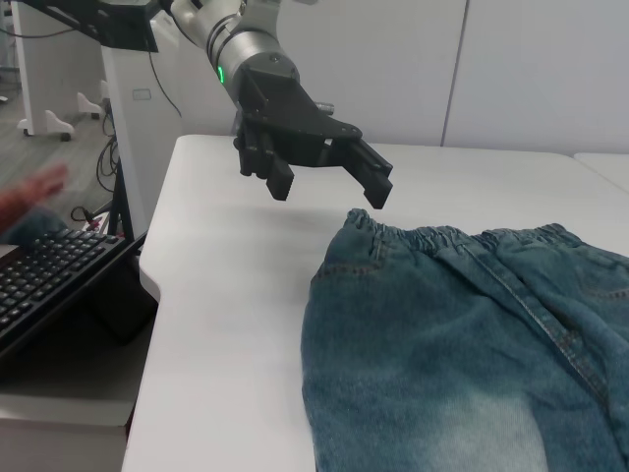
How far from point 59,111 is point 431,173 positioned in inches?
100.58

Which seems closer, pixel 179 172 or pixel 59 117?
pixel 179 172

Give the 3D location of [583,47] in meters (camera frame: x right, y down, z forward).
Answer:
(0.366, -0.265, 0.839)

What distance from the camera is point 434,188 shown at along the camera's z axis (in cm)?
73.0

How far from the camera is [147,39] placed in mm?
1459

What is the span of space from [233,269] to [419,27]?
1.562ft

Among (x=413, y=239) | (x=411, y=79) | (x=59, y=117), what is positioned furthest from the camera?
(x=59, y=117)

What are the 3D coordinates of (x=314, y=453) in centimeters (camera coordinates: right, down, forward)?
(-0.4, 12.0, 33.1)

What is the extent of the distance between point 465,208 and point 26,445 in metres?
0.513

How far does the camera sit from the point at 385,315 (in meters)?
0.457

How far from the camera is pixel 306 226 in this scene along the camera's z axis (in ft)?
1.958

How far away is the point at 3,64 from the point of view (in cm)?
318.1

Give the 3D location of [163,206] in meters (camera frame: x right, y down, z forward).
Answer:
(-0.163, -0.033, 0.619)

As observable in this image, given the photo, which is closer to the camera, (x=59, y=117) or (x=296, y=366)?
(x=296, y=366)

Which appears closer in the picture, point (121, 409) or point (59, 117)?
point (121, 409)

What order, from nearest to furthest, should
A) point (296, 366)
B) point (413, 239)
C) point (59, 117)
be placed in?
point (296, 366) → point (413, 239) → point (59, 117)

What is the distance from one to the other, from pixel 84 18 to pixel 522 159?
1.083 metres

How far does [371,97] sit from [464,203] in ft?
0.795

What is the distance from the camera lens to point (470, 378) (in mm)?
401

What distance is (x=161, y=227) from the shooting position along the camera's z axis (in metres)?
0.572

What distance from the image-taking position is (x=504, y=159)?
2.839ft

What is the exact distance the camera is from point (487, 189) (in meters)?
0.741

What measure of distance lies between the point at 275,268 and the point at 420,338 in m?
0.145
